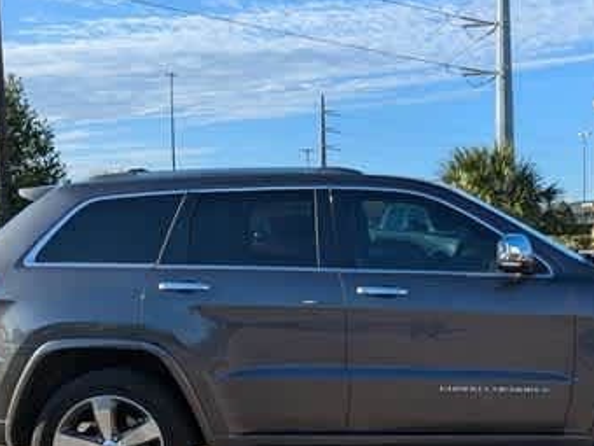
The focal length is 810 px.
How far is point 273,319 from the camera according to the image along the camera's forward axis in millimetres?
4141

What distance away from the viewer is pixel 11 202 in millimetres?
16110

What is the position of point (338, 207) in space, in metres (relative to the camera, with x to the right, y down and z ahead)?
(0.22, -0.08, 4.33)

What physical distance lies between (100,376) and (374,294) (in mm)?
1477

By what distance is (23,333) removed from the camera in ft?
14.0

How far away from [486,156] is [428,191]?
14839 mm

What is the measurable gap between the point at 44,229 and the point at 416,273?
199 centimetres

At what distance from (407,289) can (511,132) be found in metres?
18.4

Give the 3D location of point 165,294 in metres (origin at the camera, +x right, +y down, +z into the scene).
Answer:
(-0.67, 0.37, 4.23)

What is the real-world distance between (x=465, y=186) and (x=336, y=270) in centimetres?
1465

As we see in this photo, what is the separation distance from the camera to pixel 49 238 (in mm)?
4454

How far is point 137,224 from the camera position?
14.6 ft

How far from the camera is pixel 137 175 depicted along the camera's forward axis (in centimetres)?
466

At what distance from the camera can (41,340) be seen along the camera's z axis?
14.0 ft

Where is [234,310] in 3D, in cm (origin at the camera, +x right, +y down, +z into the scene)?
(-31, 45, 417)

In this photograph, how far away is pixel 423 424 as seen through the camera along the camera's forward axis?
13.3 ft

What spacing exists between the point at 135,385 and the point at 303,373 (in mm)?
866

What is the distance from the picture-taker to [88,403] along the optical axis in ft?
13.9
